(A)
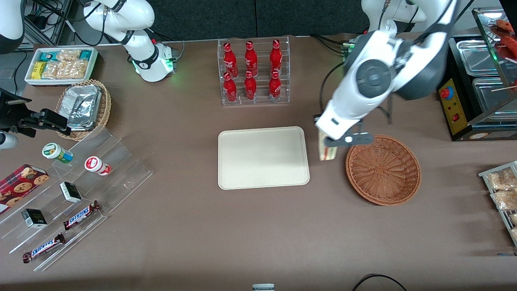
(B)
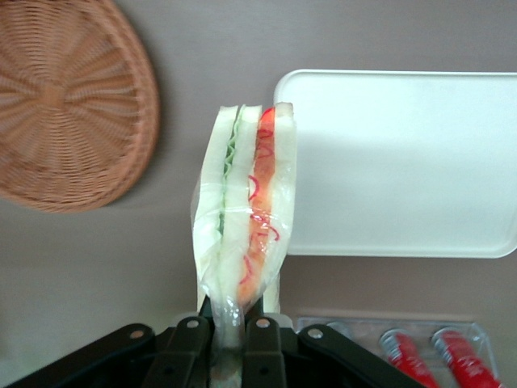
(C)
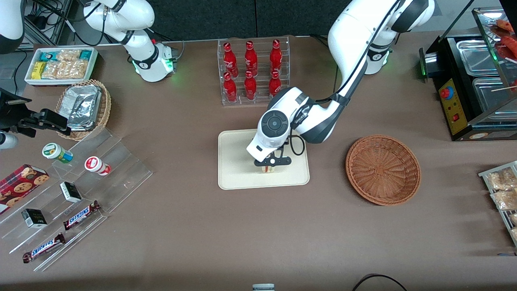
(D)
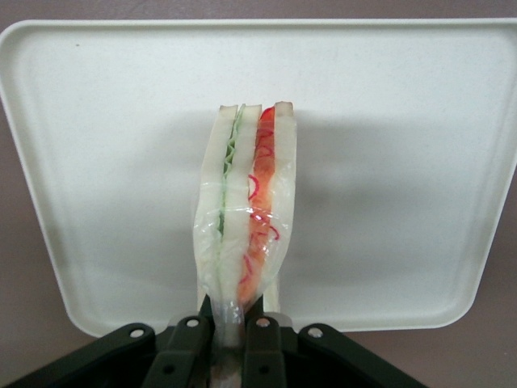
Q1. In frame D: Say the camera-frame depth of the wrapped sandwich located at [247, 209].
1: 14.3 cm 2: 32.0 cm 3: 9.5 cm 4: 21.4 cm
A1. 1: 14.3 cm

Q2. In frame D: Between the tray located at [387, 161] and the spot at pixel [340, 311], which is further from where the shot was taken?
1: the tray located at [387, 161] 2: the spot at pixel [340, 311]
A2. 2: the spot at pixel [340, 311]

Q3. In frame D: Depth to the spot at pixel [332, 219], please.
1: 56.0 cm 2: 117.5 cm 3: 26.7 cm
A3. 3: 26.7 cm

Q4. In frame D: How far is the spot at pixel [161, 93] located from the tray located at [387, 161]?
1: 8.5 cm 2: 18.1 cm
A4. 2: 18.1 cm

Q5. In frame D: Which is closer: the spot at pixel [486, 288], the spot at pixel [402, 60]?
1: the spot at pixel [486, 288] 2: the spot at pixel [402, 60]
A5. 2: the spot at pixel [402, 60]

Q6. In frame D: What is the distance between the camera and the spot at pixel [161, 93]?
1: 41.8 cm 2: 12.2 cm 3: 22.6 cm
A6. 3: 22.6 cm

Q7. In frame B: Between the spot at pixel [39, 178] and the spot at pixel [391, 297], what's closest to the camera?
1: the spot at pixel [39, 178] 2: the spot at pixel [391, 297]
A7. 1: the spot at pixel [39, 178]

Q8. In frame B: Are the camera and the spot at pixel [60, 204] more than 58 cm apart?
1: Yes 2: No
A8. 2: No

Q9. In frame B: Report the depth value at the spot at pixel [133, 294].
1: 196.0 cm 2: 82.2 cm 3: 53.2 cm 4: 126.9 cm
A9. 3: 53.2 cm

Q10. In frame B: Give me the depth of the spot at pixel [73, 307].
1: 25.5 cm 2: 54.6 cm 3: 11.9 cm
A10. 2: 54.6 cm

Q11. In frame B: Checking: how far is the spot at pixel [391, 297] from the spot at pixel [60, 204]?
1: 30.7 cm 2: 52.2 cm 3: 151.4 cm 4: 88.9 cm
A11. 2: 52.2 cm

